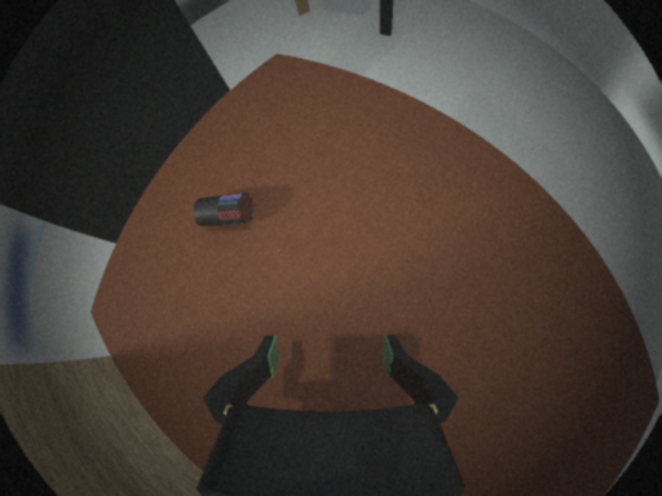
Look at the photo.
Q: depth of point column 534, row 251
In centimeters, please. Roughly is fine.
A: 19 centimeters.
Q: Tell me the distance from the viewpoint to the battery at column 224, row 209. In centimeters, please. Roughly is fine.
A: 21 centimeters.
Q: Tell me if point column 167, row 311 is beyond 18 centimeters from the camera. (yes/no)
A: Yes.
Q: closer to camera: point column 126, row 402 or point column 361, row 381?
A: Point column 361, row 381.
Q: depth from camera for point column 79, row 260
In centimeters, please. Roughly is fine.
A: 129 centimeters.
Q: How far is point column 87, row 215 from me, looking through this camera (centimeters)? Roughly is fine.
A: 38 centimeters.
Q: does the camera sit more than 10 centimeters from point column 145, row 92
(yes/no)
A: Yes.
